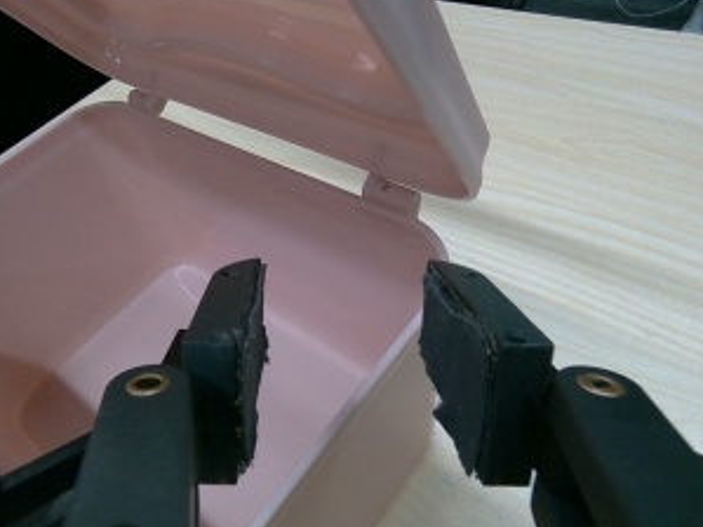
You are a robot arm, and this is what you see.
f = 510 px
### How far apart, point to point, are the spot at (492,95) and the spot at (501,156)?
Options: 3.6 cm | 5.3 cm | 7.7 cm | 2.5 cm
7.7 cm

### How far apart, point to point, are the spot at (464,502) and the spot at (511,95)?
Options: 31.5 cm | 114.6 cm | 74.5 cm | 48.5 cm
31.5 cm

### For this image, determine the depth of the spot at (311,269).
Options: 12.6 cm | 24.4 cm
24.4 cm

